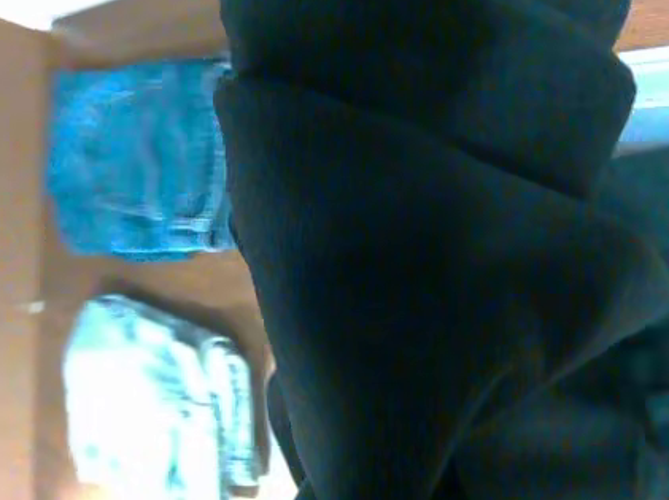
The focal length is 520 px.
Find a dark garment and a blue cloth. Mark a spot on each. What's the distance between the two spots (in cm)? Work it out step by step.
Dark garment: pixel (423, 107), depth ≈ 10.9 cm
Blue cloth: pixel (137, 145), depth ≈ 57.2 cm
Gap across the image ≈ 28.3 cm
Depth gap = 57.2 − 10.9 = 46.3 cm
Straight-line distance = √(gap across the image² + depth gap²) = √(28.3² + 46.3²) = 54.3 cm
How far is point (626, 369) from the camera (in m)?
0.31
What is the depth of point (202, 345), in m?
0.54
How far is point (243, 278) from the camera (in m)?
0.55
